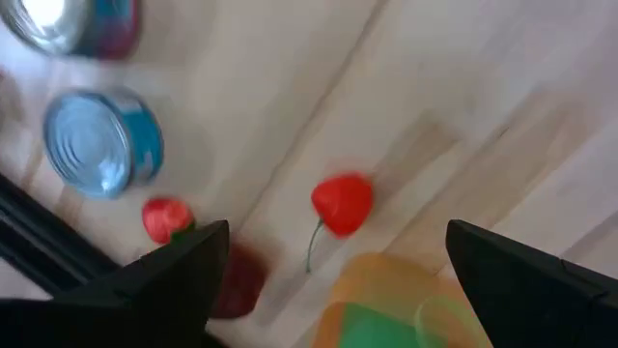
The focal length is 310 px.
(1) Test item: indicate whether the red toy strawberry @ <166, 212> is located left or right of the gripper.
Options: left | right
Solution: left
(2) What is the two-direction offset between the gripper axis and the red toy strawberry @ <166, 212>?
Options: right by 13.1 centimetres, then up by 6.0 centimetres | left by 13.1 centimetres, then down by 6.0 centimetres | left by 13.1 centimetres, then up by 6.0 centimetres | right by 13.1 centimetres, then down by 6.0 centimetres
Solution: left by 13.1 centimetres, then down by 6.0 centimetres
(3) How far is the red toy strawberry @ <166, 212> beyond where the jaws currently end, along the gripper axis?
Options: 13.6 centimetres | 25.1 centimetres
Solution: 13.6 centimetres
